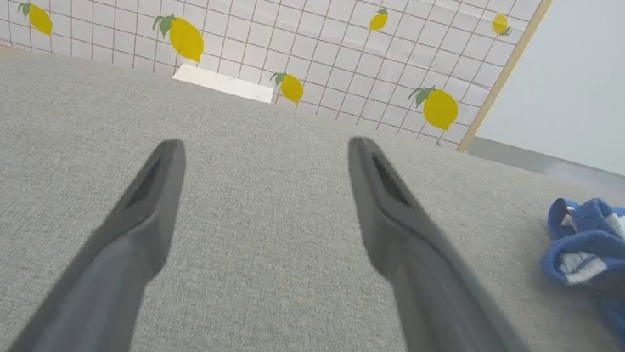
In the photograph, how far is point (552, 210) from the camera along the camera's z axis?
0.363 m

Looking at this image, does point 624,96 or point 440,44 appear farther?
point 624,96

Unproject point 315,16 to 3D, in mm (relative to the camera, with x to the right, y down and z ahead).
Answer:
(7, -332, 833)

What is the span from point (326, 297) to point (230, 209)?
8.3cm

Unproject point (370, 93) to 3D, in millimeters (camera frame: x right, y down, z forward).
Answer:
(128, -187, 940)

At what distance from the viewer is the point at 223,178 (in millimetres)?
301

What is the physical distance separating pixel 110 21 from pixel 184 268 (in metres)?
0.808

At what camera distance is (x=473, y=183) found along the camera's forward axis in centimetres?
41.4

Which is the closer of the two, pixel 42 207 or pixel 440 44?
pixel 42 207

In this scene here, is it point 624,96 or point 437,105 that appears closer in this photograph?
point 437,105

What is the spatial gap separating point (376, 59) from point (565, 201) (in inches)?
23.57

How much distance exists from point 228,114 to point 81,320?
0.333 m

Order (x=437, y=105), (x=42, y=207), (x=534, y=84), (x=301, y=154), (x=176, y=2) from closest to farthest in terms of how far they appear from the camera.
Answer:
(x=42, y=207), (x=301, y=154), (x=176, y=2), (x=437, y=105), (x=534, y=84)

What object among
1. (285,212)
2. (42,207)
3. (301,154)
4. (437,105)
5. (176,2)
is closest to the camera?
(42,207)

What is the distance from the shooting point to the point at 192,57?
884 mm

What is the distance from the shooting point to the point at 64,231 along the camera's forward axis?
0.225 meters

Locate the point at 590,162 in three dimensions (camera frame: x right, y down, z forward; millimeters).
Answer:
(755, -42, 1234)

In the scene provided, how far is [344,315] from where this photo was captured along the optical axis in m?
0.245

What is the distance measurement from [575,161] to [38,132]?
4.329ft

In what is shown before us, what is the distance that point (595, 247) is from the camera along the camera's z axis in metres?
0.298

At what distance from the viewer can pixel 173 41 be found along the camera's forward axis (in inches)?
33.84

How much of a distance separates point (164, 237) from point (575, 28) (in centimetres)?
116.3

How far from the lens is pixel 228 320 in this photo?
219 millimetres
